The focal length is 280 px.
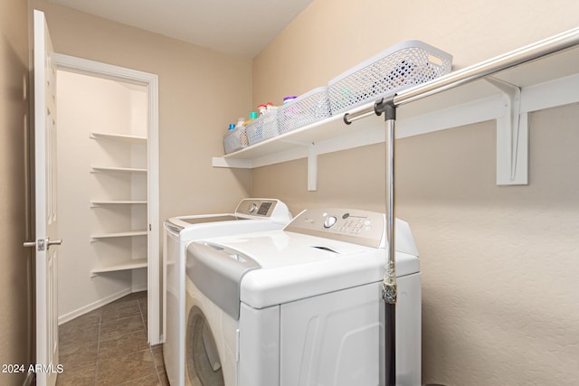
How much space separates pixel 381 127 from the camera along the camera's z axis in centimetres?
131

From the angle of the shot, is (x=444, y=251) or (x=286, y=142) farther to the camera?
(x=286, y=142)

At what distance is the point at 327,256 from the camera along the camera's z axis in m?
0.85

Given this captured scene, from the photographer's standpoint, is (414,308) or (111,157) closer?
(414,308)

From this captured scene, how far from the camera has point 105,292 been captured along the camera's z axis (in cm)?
297

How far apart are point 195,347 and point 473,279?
1.08 m

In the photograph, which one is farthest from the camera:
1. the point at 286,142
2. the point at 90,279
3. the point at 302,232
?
the point at 90,279

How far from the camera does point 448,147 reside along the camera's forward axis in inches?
42.8

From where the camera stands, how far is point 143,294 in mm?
3223

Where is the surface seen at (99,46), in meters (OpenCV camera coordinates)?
(-1.34, -1.04, 1.99)

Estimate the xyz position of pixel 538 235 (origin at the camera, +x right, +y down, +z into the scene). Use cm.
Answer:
(75, 13, 84)

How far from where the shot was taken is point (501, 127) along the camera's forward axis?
2.99ft

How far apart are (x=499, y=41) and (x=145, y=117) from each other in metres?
3.46

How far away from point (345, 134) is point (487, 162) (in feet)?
2.24

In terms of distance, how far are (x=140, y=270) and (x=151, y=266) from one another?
1.37 m

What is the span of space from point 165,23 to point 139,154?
174 cm

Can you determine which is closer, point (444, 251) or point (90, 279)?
point (444, 251)

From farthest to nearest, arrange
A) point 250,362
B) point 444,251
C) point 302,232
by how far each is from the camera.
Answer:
point 302,232, point 444,251, point 250,362

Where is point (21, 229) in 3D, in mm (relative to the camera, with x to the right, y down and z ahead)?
(-1467, 198, 1541)

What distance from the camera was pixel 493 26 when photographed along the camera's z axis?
3.14 ft

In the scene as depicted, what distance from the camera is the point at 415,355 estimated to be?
982 mm

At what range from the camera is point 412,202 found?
1208 millimetres

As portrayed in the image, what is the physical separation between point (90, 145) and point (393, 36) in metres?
2.97
